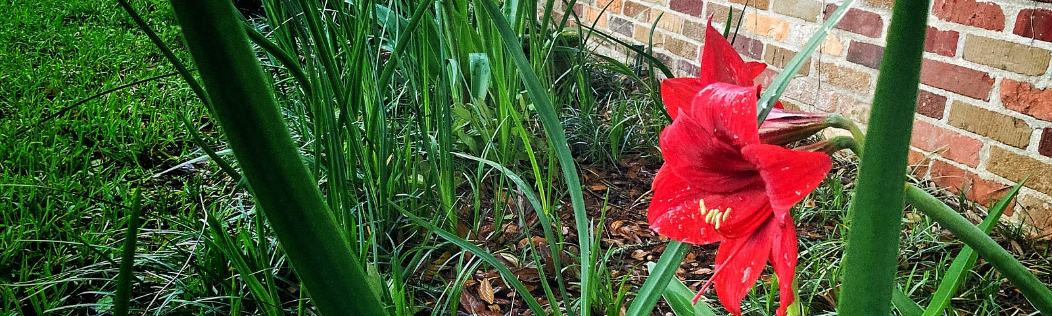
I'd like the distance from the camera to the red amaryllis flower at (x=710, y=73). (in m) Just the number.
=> 0.64
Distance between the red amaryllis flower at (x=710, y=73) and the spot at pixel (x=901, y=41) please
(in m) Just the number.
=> 0.25
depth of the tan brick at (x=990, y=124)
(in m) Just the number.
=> 1.87
